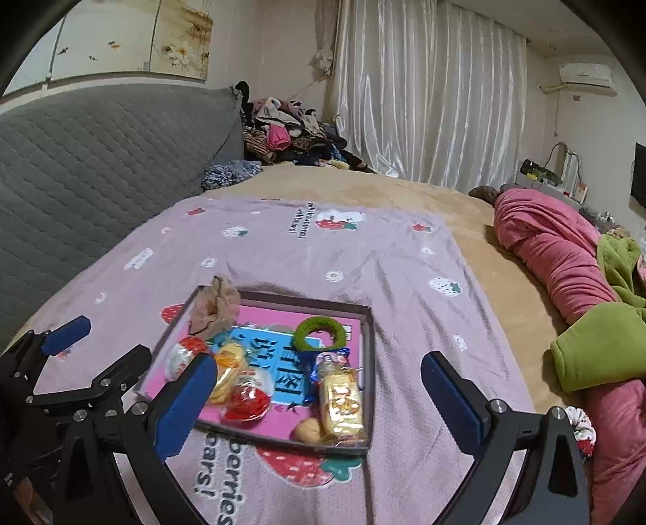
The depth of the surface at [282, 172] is 1.299 m.
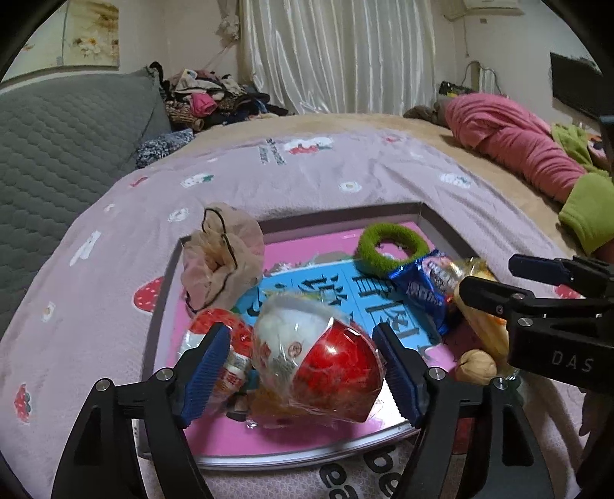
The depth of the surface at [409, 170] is 0.396 m.
